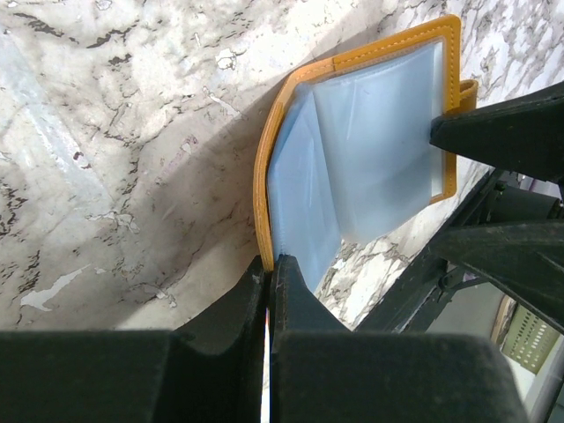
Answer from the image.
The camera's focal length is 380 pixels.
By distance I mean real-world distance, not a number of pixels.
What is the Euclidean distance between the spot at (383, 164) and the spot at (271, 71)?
2.7 inches
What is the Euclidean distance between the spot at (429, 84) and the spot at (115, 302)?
6.3 inches
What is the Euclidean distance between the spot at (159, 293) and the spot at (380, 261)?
7.0 inches
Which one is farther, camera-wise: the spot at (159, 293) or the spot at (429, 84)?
The spot at (429, 84)
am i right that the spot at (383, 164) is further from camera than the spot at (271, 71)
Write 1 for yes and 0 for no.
1
